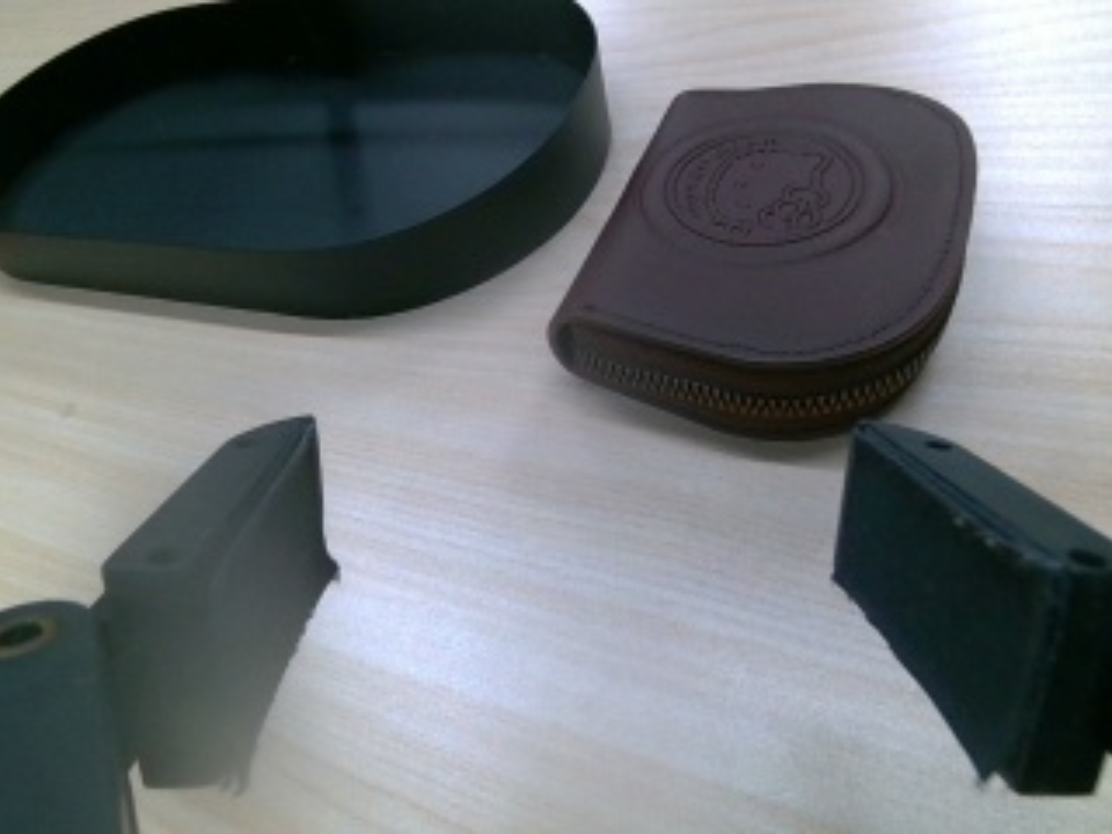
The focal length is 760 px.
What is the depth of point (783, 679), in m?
0.146
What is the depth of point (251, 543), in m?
0.074
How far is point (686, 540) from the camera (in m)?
0.168
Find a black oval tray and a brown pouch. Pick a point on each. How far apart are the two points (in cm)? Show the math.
Black oval tray: at (300, 262), depth ≈ 22.4 cm
Brown pouch: at (776, 262), depth ≈ 17.5 cm
Difference in the image plane ≈ 12.4 cm
Depth difference = 22.4 - 17.5 = 4.9 cm
Distance = √(difference in the image plane² + depth difference²) = √(12.4² + 4.9²) = 13.3 cm
